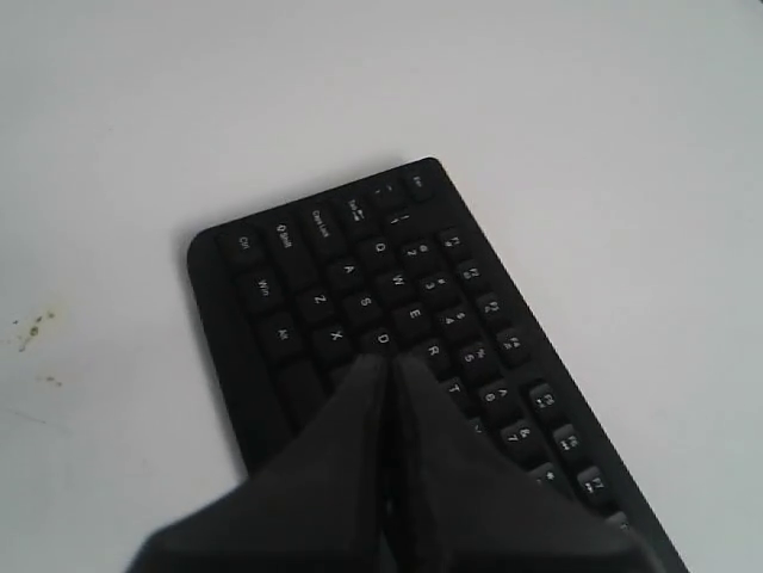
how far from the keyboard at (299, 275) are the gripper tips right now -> 16.1 cm
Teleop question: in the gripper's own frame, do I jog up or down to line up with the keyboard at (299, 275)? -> down
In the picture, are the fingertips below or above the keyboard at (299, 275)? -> below
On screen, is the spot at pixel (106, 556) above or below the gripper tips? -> below
